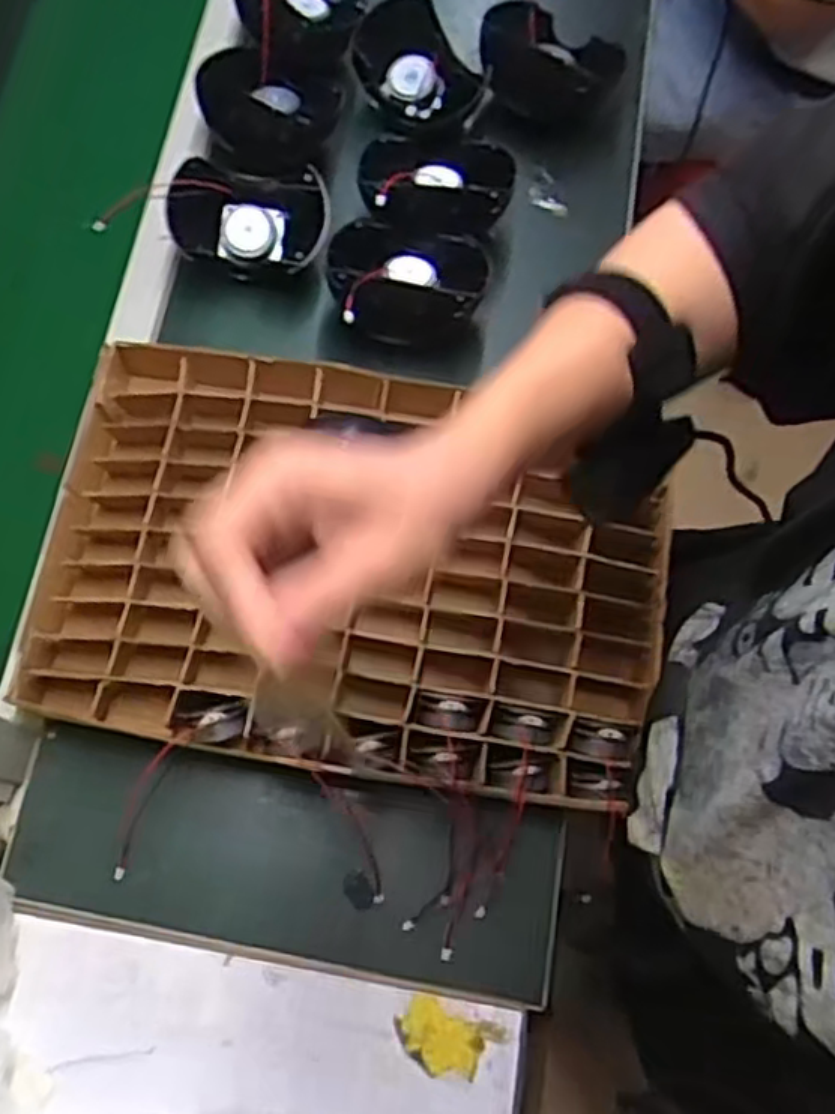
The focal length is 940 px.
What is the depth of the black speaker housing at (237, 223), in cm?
80.5
